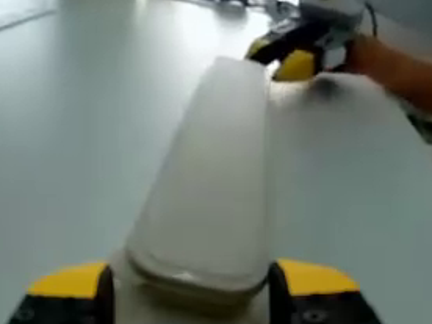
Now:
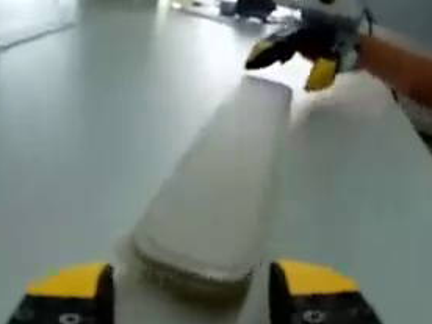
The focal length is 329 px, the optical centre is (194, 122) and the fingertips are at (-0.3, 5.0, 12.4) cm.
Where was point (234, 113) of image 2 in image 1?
[219, 100]
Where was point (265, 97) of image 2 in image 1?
[250, 83]
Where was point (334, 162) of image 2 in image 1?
[325, 154]
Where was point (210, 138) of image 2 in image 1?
[197, 126]
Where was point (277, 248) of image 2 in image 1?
[275, 247]
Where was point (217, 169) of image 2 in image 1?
[208, 161]
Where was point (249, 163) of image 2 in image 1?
[234, 155]
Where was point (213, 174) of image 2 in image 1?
[205, 168]
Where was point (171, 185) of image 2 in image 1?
[163, 182]
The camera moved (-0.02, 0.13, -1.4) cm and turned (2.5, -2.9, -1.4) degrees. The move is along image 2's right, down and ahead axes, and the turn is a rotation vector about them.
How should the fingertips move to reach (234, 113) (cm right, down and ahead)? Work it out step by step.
In image 1: (219, 100)
Lens distortion: small
Corrected for the turn = (219, 100) rotated by (-2.5, 2.9, 1.4) degrees = (236, 115)
Shift in x = 236 - 234 = 2 px, too small to triangulate
Depth ≈ 24.9 cm
Right of the camera = (x - centre x) * depth / focal length = (234 - 194) * 24.9 / 329 = 3.0 cm
Down from the camera = (y - centre y) * depth / focal length = (113 - 122) * 24.9 / 329 = -0.7 cm
From the fingertips = (right, down, depth) - fingertips = (3.0, -0.7, 24.9) - (-0.3, 5.0, 12.4) = (3.3, -5.7, 12.5) cm
If I closed now, would that point be between the fingertips? no
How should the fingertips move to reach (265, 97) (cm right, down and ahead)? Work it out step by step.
In image 1: (250, 83)
Lens distortion: small
Corrected for the turn = (250, 83) rotated by (-2.5, 2.9, 1.4) degrees = (268, 99)
Shift in x = 268 - 265 = 3 px, too small to triangulate
Depth ≈ 28.3 cm
Right of the camera = (x - centre x) * depth / focal length = (265 - 194) * 28.3 / 329 = 6.1 cm
Down from the camera = (y - centre y) * depth / focal length = (97 - 122) * 28.3 / 329 = -2.2 cm
From the fingertips = (right, down, depth) - fingertips = (6.1, -2.2, 28.3) - (-0.3, 5.0, 12.4) = (6.4, -7.2, 15.9) cm
If I closed now, would that point be between the fingertips? no
